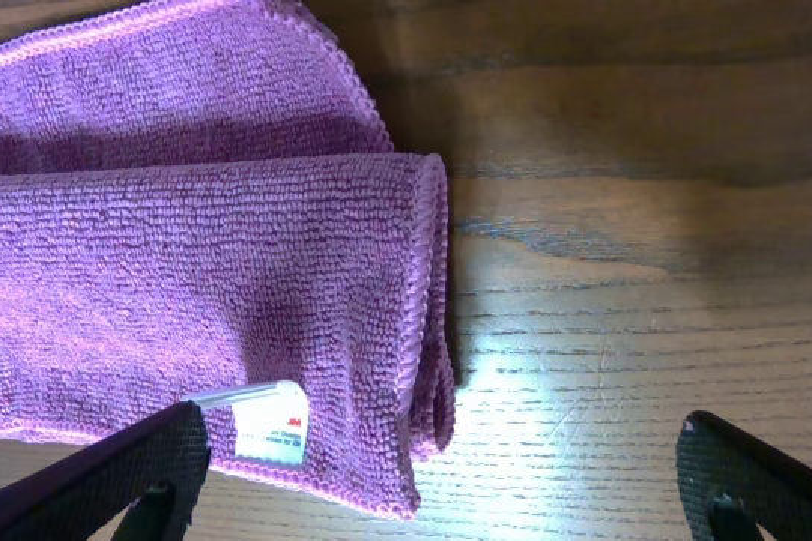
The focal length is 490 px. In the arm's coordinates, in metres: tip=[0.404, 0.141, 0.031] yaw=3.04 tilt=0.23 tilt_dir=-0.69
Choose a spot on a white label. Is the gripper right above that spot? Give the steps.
White label: pixel (272, 414)
Going straight down, the gripper lands at: (459, 373)
Offset right in the image ≈ -0.043 m
Offset up in the image ≈ -0.007 m
Image right, in the arm's axes = (cos(yaw), sin(yaw)) = (cos(3.04), sin(3.04)) = (-0.995, 0.101)
Image up, in the arm's axes = (-sin(yaw), cos(yaw)) = (-0.101, -0.995)
Move = offset right × image right + offset up × image up = -0.043 × (-0.995, 0.101) + (-0.007) × (-0.101, -0.995) = (0.043, 0.003) m
Target = tip + move = (0.404, 0.141) + (0.043, 0.003) = (0.447, 0.144) m
Length of the move = √(0.043² + 0.003²) = 0.043 m
Lined up (within 0.02 m)? 0.043 ≥ 0.02, so no
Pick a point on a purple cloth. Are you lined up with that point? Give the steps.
Purple cloth: pixel (203, 227)
Going straight down, the gripper lands at: (459, 373)
Offset right in the image ≈ -0.059 m
Offset up in the image ≈ 0.037 m
Image right, in the arm's axes = (cos(yaw), sin(yaw)) = (cos(3.04), sin(3.04)) = (-0.995, 0.101)
Image up, in the arm's axes = (-sin(yaw), cos(yaw)) = (-0.101, -0.995)
Move = offset right × image right + offset up × image up = -0.059 × (-0.995, 0.101) + 0.037 × (-0.101, -0.995) = (0.055, -0.043) m
Target = tip + move = (0.404, 0.141) + (0.055, -0.043) = (0.459, 0.098) m
Length of the move = √(0.055² + (-0.043)²) = 0.070 m
Lined up (within 0.02 m)? 0.070 ≥ 0.02, so no
